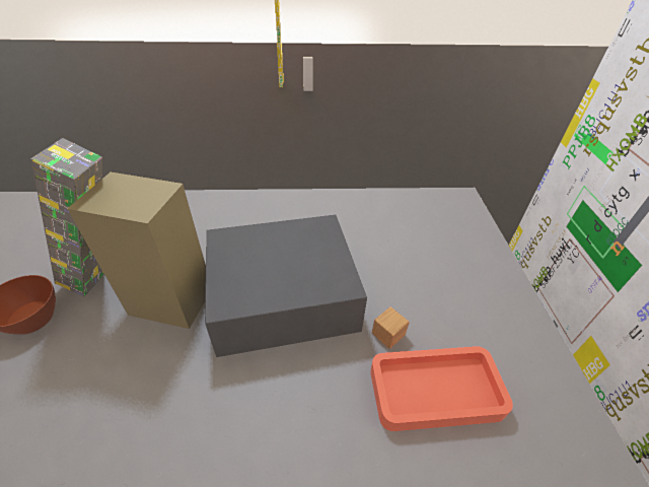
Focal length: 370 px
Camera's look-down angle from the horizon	44°
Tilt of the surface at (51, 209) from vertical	0°
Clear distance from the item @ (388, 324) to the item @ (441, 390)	1.7 cm
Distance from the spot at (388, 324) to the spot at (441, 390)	9.4 cm
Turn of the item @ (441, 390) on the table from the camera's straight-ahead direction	83°
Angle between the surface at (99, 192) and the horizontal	0°
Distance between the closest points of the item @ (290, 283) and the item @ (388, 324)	1.3 cm
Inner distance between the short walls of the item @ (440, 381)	12.8 cm
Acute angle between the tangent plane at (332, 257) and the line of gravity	90°
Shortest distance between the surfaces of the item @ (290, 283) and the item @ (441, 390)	4.7 cm
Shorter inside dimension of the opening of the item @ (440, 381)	6.4 cm
